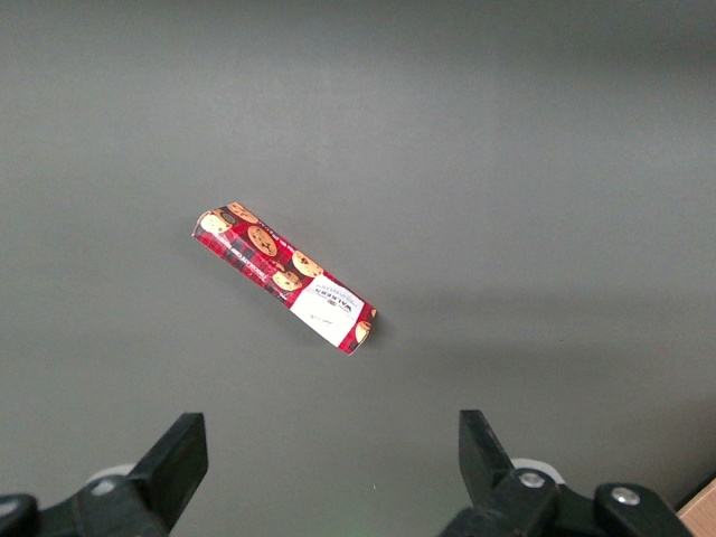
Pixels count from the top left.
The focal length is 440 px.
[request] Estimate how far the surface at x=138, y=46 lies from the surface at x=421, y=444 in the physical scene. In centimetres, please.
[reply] 63.5 cm
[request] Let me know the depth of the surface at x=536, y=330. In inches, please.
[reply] 23.1 in
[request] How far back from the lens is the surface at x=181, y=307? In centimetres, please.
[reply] 57.8 cm
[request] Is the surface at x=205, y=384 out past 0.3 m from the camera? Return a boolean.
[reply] true
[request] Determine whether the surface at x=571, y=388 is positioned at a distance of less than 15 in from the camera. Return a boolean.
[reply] false
